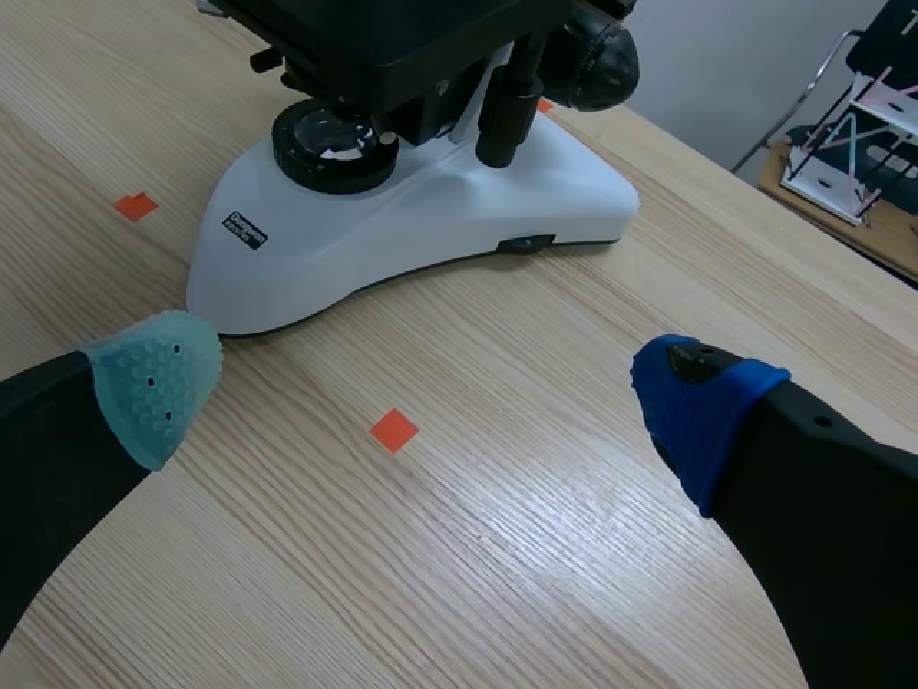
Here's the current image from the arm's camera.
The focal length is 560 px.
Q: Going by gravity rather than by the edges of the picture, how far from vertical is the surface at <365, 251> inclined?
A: Approx. 7 deg.
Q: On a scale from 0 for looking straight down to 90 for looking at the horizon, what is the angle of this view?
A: Approx. 33 deg.
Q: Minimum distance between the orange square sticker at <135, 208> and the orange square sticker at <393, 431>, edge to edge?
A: Approx. 19.6 cm.
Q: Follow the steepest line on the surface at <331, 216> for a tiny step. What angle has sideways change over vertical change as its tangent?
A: Approx. 62 deg.
